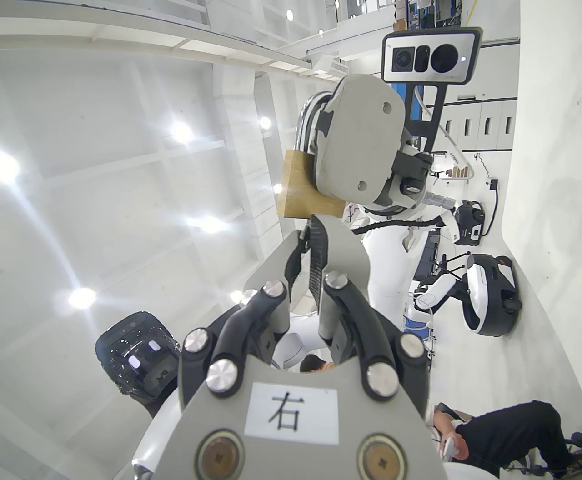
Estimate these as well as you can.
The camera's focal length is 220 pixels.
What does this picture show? A wrist camera view of a robot gripper in a bright white indoor space, with other robot parts, a tan block-like object and a person in dark clothes around it.
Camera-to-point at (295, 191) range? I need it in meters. 0.12 meters.
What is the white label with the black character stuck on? The gripper's grey body
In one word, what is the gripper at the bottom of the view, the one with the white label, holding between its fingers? Nothing
